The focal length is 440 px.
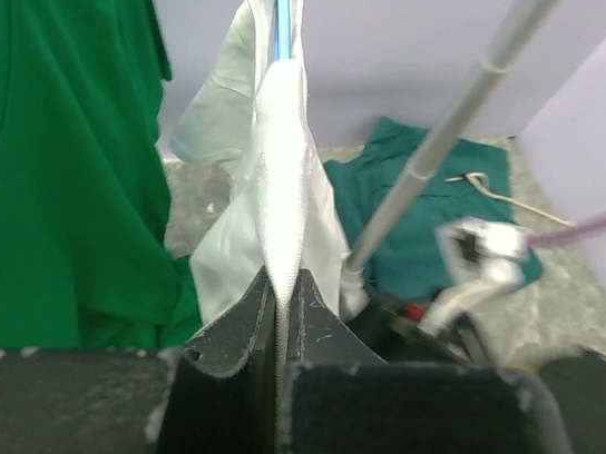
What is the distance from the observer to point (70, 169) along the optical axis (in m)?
0.287

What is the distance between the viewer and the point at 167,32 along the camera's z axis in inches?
19.68

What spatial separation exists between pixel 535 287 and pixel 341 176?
35.4cm

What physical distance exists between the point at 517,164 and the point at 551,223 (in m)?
0.133

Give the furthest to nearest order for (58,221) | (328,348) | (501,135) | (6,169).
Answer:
1. (501,135)
2. (58,221)
3. (6,169)
4. (328,348)

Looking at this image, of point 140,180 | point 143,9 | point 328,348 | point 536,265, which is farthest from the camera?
point 536,265

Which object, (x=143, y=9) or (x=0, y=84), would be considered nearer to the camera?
(x=0, y=84)

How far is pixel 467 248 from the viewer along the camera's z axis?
257 millimetres

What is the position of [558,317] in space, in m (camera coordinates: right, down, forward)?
(0.393, 0.139, 0.660)

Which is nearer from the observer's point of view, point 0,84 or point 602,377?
point 602,377

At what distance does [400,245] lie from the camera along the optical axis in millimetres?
621

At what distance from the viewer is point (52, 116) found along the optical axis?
0.837 ft

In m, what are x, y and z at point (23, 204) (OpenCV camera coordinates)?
(-0.163, -0.013, 0.254)

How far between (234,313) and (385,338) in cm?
17.8

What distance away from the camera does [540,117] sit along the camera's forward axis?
816mm

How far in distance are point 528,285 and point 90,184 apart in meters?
0.639

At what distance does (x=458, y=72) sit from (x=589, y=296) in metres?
0.419

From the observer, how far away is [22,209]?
0.835 feet

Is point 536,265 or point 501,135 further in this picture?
point 501,135

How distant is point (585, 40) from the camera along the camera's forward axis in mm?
678

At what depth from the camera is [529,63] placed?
2.272 ft

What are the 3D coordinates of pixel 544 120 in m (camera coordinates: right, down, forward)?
(0.455, -0.201, 0.810)

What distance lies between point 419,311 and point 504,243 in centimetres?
6.3
